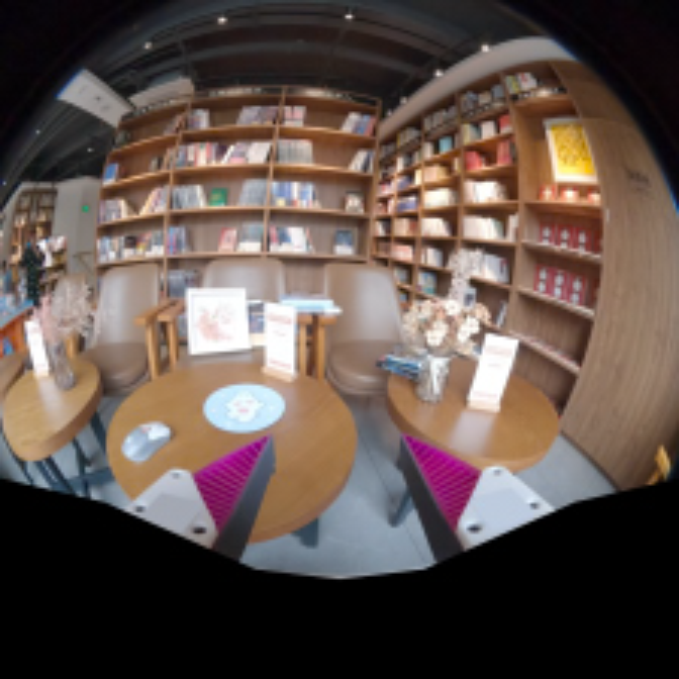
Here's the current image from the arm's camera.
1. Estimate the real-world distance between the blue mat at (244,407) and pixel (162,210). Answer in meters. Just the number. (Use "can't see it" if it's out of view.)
2.02
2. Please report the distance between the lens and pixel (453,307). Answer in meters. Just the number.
0.56
